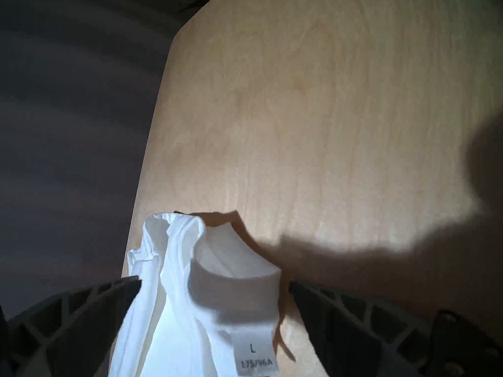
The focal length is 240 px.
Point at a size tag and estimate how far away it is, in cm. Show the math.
Location: (254, 354)
Opposite edges: (252, 331), (258, 376)
Size in the image = √((258 - 252)² + (376 - 331)²) = 45 px
Real size ≈ 2.1 cm
Depth = focal length · real size / size in the image = 240 · 2.1 / 45 = 11.2 cm
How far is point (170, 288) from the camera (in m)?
0.194
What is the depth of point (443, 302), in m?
0.068
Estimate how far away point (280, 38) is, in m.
0.155
